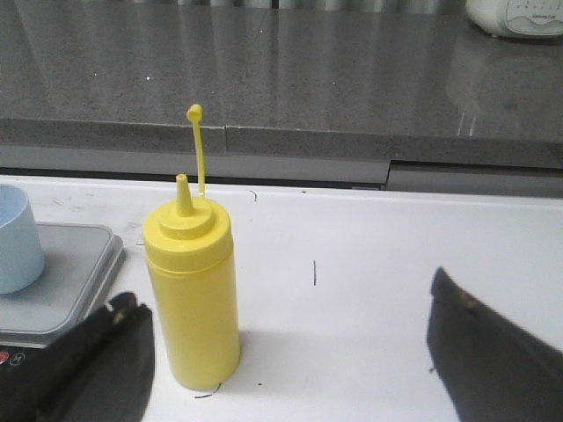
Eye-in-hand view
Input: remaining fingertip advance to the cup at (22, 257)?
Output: 9.8 in ahead.
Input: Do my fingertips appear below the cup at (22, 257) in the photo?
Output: Yes.
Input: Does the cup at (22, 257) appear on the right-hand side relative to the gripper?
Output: no
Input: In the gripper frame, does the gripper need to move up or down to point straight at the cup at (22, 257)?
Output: Go down.
